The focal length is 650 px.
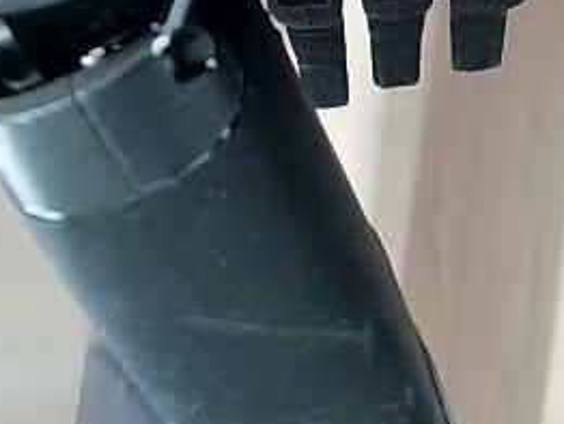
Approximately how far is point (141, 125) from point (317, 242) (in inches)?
1.02

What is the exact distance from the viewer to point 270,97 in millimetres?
72

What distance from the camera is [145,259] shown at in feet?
0.242

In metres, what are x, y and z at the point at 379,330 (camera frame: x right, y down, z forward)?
(0.013, 0.016, 0.089)

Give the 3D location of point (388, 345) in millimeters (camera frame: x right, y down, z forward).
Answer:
(15, 18, 90)

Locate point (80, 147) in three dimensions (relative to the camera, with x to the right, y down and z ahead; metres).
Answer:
(-0.020, -0.007, 0.065)

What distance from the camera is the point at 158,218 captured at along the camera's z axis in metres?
0.071

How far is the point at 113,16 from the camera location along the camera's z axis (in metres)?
0.064

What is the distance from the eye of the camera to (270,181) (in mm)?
73

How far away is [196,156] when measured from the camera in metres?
0.069

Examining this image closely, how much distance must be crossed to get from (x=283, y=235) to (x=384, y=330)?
23 mm

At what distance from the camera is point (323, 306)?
82 millimetres

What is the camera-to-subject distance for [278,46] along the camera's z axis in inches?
2.94

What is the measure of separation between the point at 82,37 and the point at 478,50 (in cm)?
9.9

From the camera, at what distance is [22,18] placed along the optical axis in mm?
64
